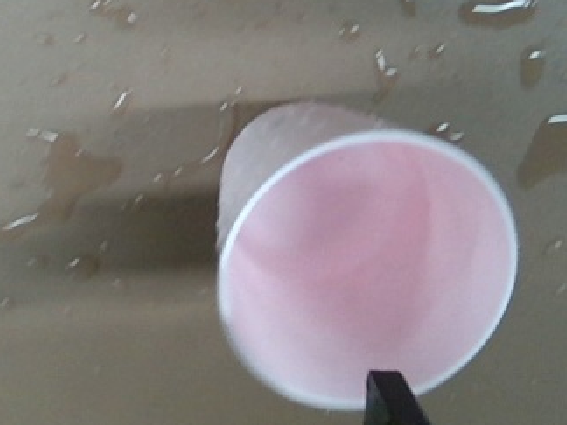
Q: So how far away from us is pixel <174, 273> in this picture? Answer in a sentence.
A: The camera is separated from pixel <174, 273> by 25.9 cm.
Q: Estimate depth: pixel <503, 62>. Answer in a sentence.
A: In this image, the depth of pixel <503, 62> is roughly 25.3 cm.
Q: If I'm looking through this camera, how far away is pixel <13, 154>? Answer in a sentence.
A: Measured from the camera, pixel <13, 154> is 23.0 cm away.
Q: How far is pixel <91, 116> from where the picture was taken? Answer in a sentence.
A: Pixel <91, 116> is at a depth of 23.0 cm.
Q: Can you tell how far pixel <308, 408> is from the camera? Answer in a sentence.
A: The camera is separated from pixel <308, 408> by 29.5 cm.
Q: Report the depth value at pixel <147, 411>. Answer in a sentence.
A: The camera sees pixel <147, 411> at a depth of 28.0 cm.
